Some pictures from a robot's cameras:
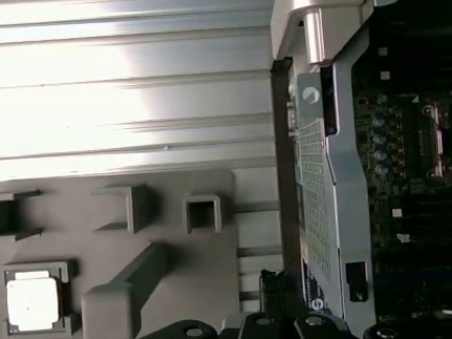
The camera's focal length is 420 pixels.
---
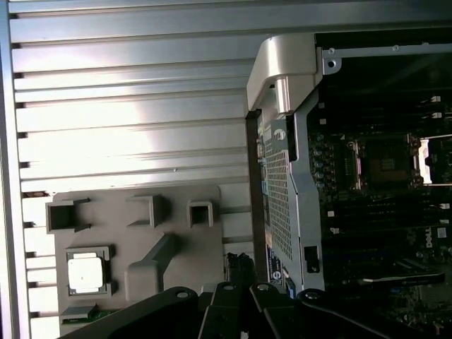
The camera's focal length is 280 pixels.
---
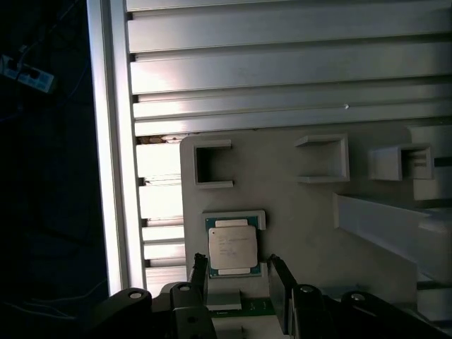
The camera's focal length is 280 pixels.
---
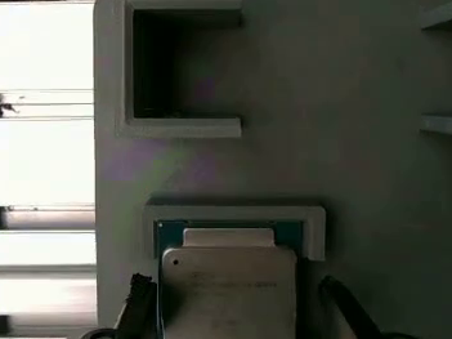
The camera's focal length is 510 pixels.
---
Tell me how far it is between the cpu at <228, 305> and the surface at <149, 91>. 71mm
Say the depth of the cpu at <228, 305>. 163mm
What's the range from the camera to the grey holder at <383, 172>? 173mm
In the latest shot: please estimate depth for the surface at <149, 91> 149mm
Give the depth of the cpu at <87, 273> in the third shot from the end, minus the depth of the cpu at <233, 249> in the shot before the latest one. 100mm
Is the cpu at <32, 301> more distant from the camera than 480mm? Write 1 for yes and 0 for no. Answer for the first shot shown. 0
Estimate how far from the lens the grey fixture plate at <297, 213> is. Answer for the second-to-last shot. 263mm
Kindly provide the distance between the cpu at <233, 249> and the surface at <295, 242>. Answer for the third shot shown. 61mm
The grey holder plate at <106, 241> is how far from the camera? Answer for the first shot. 376mm
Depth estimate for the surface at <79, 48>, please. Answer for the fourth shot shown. 171mm
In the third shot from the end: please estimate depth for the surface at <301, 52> 207mm
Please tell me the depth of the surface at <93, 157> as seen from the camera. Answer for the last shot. 177mm
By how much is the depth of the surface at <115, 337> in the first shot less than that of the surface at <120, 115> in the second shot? 136mm
